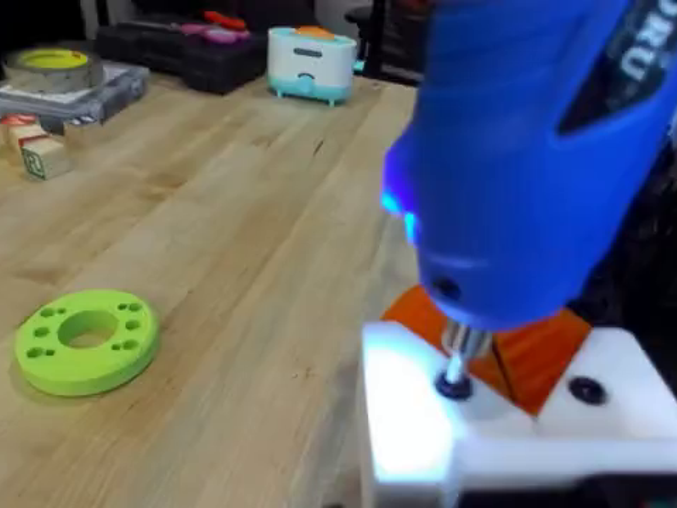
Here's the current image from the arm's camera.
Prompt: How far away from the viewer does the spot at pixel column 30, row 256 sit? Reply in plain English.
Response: 43.8 cm.

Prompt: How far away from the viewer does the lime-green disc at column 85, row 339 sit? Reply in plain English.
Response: 36.7 cm.

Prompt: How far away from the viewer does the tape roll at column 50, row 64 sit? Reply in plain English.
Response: 68.5 cm.

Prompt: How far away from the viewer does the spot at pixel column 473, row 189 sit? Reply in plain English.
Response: 8.0 cm.

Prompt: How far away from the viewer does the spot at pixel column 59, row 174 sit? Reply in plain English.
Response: 55.0 cm.

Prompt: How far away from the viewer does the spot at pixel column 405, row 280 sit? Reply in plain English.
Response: 46.7 cm.

